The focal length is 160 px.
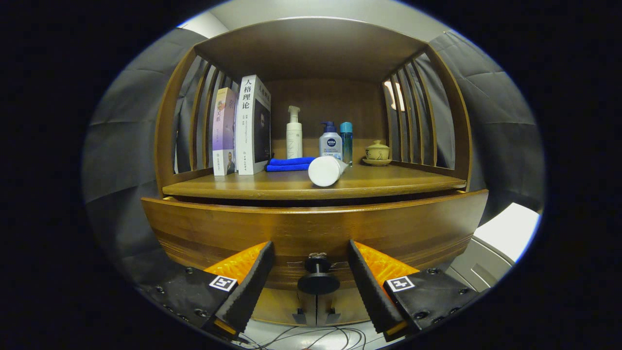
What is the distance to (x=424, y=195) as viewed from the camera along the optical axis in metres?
0.190

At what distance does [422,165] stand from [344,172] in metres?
0.202

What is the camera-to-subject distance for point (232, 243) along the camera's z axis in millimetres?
142

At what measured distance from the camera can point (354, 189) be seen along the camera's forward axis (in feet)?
0.597

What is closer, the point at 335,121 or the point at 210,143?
the point at 210,143

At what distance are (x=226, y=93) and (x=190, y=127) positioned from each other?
0.398 feet

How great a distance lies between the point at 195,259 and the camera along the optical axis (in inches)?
5.82

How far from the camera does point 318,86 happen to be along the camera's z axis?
1.550ft

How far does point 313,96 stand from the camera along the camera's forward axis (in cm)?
48.1

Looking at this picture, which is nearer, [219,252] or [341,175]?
[219,252]

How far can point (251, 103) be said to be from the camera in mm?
281

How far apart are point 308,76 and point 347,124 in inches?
10.84

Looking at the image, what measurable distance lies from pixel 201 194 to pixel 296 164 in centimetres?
22.4

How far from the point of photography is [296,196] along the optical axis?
0.577 feet

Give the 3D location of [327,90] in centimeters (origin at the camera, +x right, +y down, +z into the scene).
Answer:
(4.5, -37.1, 47.7)

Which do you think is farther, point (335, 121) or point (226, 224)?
point (335, 121)

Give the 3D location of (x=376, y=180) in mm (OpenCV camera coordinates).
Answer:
(92, -2, 226)

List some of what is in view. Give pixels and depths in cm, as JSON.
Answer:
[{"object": "white pump bottle", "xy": [294, 133], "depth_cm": 39.8}, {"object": "white tube", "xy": [324, 170], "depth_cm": 18.3}, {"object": "countertop", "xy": [272, 187], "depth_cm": 19.4}, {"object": "folded blue cloth", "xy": [290, 162], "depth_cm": 35.6}, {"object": "saucer", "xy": [376, 163], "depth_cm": 42.2}]
